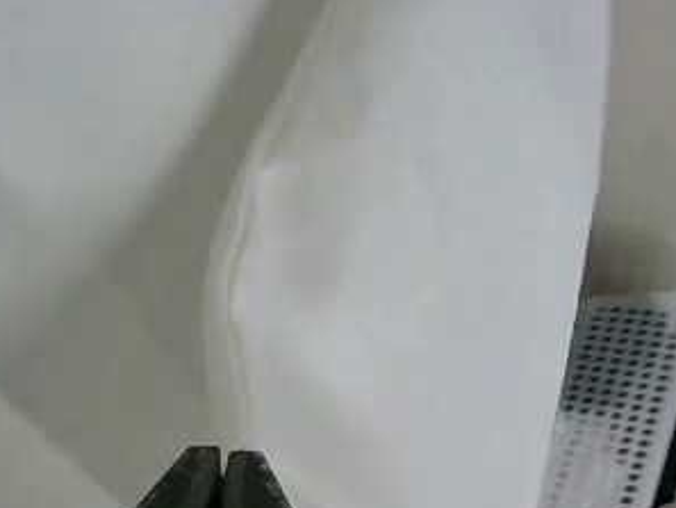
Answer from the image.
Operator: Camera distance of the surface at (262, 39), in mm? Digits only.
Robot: 242
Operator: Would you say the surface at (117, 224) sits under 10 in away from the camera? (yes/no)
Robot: Yes
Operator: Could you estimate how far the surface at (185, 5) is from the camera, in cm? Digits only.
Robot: 20.8
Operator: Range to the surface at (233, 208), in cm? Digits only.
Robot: 24.4
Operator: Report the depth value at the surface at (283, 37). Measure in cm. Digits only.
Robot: 25.2
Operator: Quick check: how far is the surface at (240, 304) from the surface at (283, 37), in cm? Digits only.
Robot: 7.4
